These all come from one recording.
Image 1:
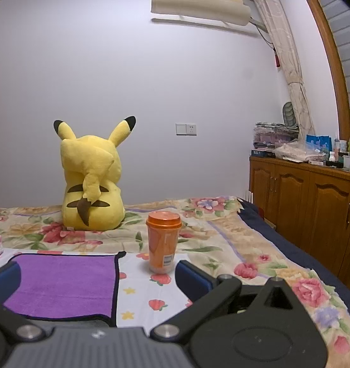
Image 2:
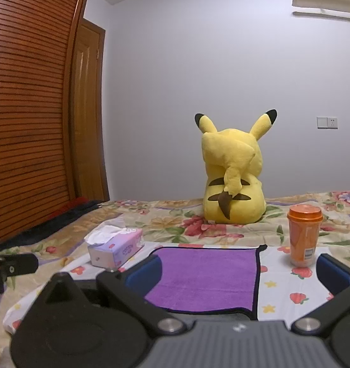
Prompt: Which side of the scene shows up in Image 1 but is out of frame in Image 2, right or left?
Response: right

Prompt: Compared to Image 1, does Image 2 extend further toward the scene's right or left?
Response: left

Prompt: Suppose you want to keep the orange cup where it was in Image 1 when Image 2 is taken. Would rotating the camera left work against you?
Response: yes

